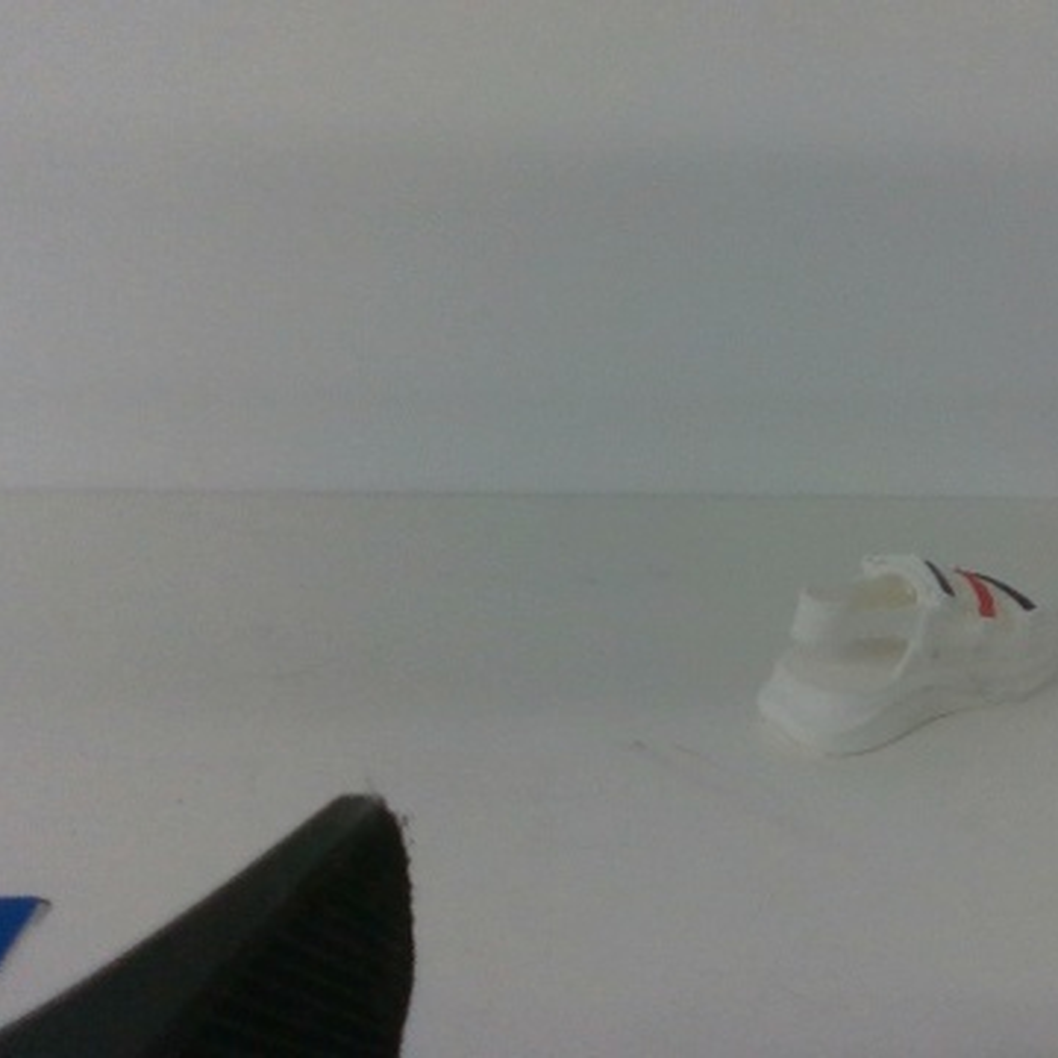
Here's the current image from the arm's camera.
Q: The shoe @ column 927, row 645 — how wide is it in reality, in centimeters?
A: 6.1
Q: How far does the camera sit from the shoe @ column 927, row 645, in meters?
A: 0.457
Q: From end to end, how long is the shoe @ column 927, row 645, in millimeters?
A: 102
